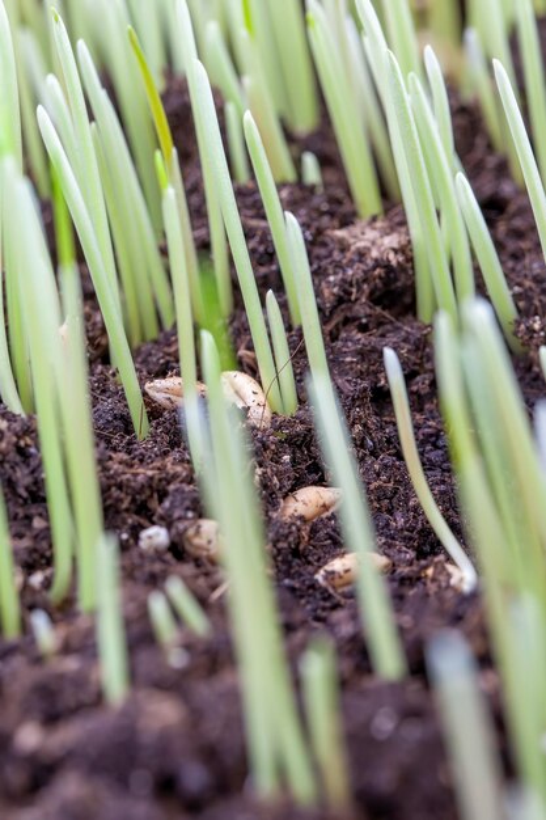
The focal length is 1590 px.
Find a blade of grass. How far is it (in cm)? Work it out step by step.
Location: (236, 235)
Opposite edges: (197, 62), (275, 408)
Apparent span = √((275 − 197)² + (408 − 62)²) = 355 px
Real span ≈ 3.5 cm
Distance = focal length × real span / apparent span = 1590 × 3.5 / 355 = 15.7 cm
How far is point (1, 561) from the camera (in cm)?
13.0
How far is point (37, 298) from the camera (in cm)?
12.5
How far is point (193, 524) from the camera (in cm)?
14.3
